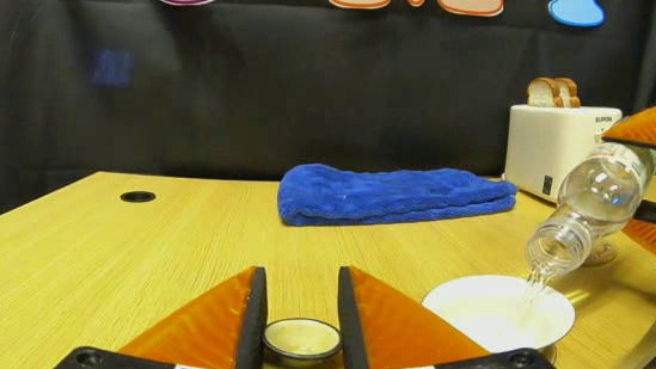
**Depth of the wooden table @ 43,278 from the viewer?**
about 253mm

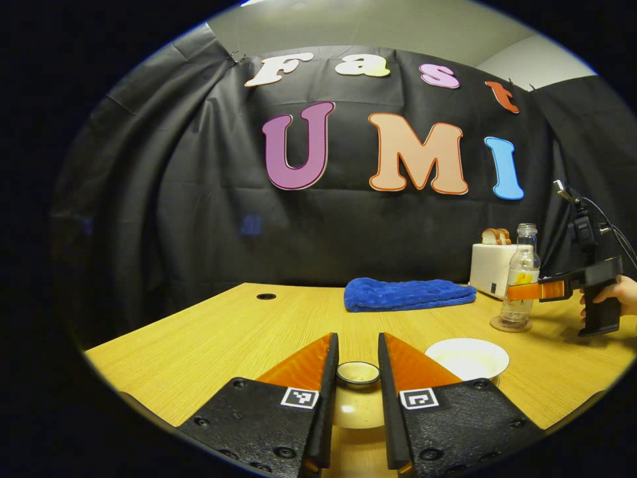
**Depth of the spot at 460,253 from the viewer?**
about 574mm

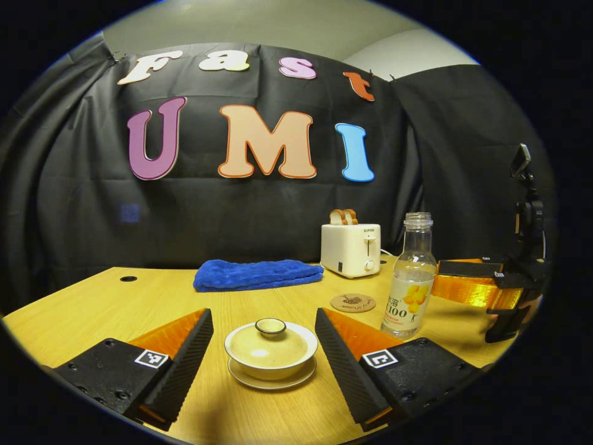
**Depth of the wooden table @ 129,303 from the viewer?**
about 255mm

